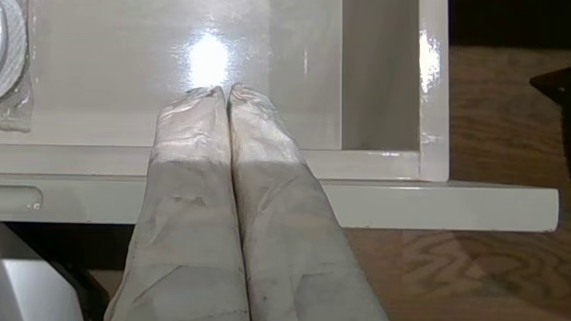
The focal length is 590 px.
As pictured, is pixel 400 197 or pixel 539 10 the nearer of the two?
pixel 400 197

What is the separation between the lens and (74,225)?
2.562 ft

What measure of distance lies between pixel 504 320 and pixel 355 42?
24.28 inches

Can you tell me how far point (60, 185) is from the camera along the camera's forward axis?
0.754 ft

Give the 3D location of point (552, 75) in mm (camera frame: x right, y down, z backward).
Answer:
(358, -118, -881)

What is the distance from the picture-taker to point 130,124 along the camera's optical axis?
42.6 centimetres

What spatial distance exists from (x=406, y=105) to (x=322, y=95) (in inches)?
5.15

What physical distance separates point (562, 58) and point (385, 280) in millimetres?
406

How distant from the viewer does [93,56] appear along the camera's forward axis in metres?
0.424

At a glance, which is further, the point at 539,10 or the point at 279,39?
the point at 539,10

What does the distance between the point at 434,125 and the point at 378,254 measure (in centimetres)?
57.3

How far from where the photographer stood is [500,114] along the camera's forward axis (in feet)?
2.954

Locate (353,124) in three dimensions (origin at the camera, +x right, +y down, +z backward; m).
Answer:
(0.045, -0.025, -0.423)

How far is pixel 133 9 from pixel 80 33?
4.4 cm

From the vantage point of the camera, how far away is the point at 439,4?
1.028 ft

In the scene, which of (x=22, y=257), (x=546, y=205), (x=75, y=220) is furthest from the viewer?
(x=22, y=257)

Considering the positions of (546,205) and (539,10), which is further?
(539,10)

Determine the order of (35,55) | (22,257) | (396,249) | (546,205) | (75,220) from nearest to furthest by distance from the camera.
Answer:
1. (75,220)
2. (546,205)
3. (35,55)
4. (22,257)
5. (396,249)

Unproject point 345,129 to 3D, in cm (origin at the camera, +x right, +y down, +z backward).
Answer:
(4.2, -2.2, -44.4)

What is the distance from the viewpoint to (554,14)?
91.7 cm

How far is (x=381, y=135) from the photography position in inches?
14.43

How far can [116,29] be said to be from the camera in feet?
1.401

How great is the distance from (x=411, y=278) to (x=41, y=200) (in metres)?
0.712
